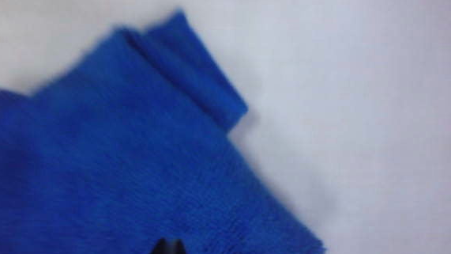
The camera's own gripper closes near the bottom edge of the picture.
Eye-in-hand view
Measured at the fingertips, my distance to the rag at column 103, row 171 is 6.5 cm.
